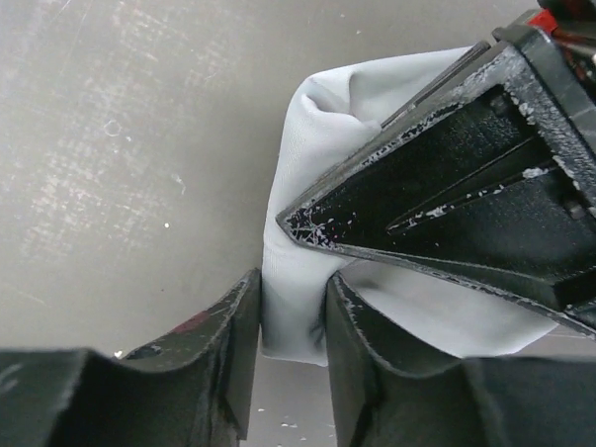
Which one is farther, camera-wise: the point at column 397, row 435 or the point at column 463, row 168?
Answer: The point at column 463, row 168.
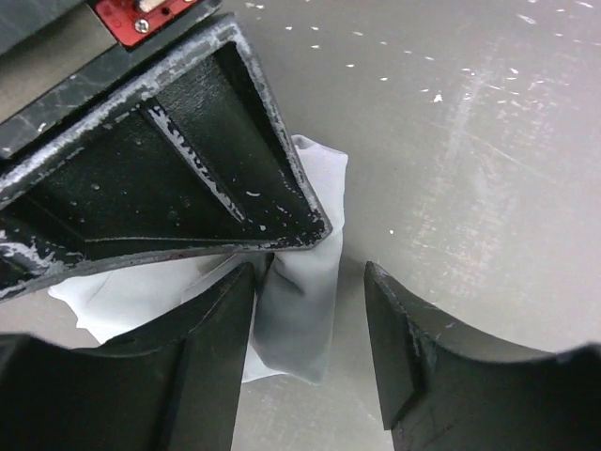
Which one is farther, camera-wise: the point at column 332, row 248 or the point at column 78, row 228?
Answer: The point at column 332, row 248.
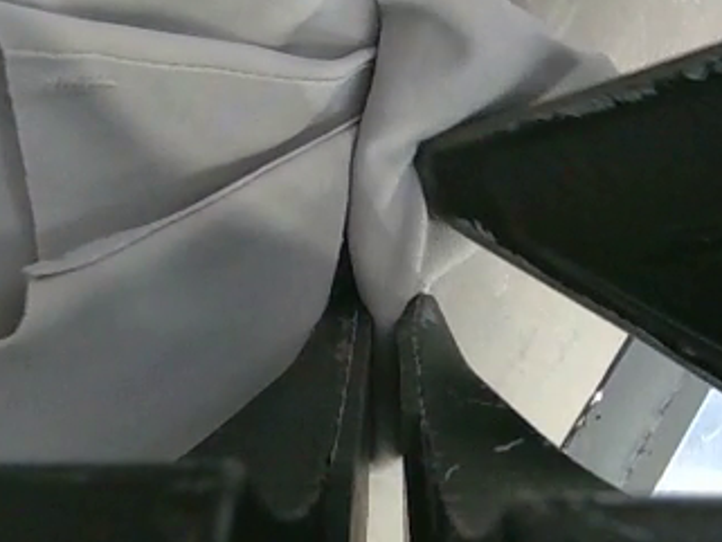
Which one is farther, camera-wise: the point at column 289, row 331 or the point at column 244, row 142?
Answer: The point at column 289, row 331.
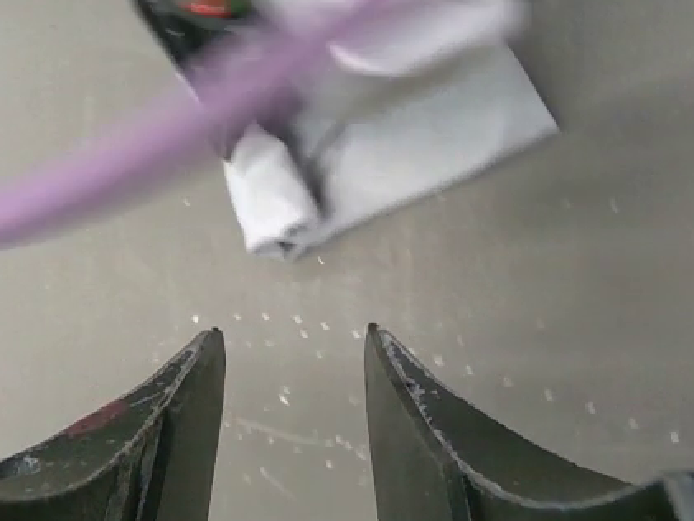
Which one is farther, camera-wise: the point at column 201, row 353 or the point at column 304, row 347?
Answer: The point at column 304, row 347.
